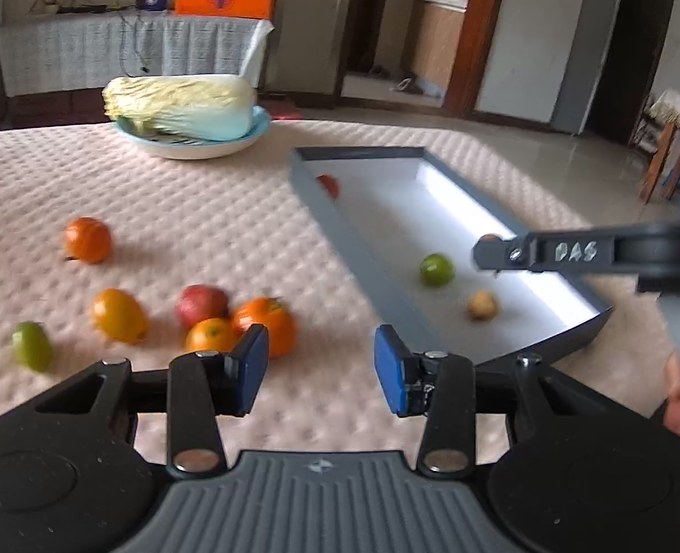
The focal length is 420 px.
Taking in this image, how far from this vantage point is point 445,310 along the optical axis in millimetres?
326

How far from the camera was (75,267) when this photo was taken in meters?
0.285

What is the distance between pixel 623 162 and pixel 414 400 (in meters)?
3.910

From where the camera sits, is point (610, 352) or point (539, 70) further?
point (539, 70)

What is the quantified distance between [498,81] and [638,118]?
2.077 metres

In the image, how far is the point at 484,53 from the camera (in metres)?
2.399

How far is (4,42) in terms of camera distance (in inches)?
45.11

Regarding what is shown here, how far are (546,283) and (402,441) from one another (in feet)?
0.717

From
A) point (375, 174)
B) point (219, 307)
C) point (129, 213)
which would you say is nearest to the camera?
point (219, 307)

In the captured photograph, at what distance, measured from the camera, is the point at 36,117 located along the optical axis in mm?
1430

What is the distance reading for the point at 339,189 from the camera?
0.418m

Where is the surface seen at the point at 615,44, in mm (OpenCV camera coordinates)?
(2763, -2178, 3029)

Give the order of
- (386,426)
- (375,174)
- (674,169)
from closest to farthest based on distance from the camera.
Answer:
(386,426) < (375,174) < (674,169)

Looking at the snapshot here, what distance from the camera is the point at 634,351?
1.013 ft

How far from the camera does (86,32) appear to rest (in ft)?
4.222

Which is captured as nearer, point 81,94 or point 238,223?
point 238,223

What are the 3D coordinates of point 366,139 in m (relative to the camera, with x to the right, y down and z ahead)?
(0.041, -0.203, 0.609)

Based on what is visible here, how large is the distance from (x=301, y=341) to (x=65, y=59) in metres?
1.795

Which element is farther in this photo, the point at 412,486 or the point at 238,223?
the point at 238,223

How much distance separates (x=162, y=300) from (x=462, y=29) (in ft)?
9.591

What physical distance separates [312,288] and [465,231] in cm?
19.7

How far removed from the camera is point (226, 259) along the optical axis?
0.332 metres

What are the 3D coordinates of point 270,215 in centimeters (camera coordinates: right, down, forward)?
(-6.6, -5.8, 39.7)
